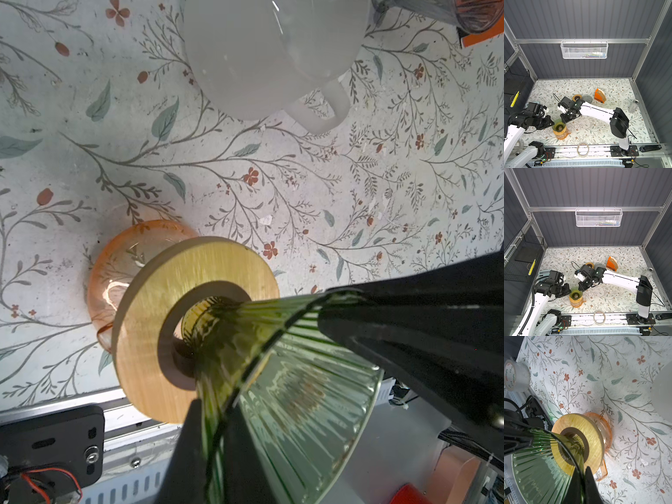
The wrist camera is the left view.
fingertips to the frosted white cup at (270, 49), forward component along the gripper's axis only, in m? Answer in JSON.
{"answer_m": 0.124}
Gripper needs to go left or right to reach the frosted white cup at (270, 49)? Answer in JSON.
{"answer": "right"}
